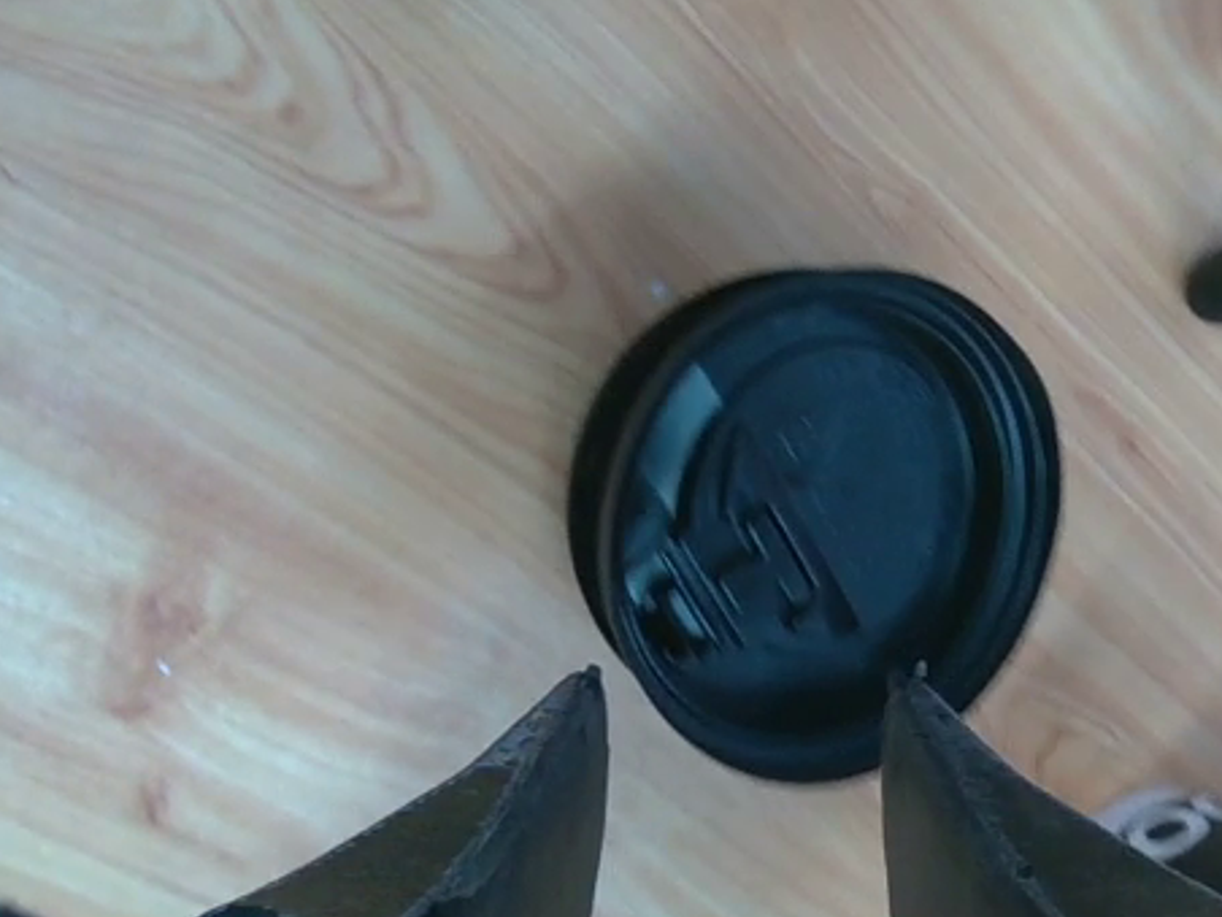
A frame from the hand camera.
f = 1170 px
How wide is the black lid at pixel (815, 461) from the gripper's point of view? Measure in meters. 0.093
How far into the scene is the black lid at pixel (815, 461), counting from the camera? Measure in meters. 0.215
